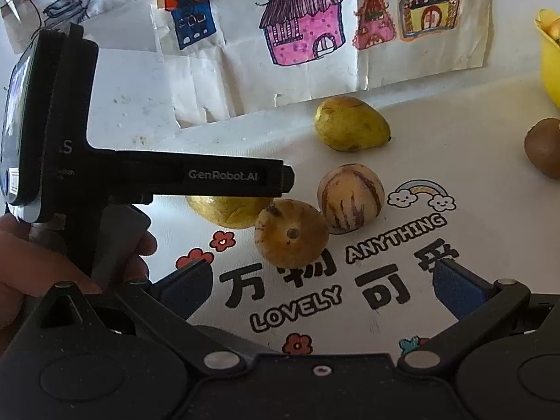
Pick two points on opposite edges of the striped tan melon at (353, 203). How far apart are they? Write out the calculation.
Real span ≈ 4.7 cm
Edges: (338, 167), (363, 226)
Span in the image = √((363 − 338)² + (226 − 167)²) = 64 px
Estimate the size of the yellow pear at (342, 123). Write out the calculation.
Real span ≈ 6.5 cm
Edges: (315, 128), (383, 117)
Span in the image = √((383 − 315)² + (128 − 117)²) = 69 px
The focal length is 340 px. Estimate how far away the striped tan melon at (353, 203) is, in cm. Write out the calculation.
Distance from the camera = focal length × real span / span in the image = 340 × 4.7 / 64 = 25.0 cm
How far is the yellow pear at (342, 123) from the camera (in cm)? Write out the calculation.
Distance from the camera = focal length × real span / span in the image = 340 × 6.5 / 69 = 32.0 cm
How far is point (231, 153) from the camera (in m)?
0.35
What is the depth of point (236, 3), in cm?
26.4
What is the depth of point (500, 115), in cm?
35.9
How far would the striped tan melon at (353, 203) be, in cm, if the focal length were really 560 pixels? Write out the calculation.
Distance from the camera = focal length × real span / span in the image = 560 × 4.7 / 64 = 41.1 cm
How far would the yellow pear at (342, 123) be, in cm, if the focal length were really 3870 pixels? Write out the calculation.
Distance from the camera = focal length × real span / span in the image = 3870 × 6.5 / 69 = 364.6 cm
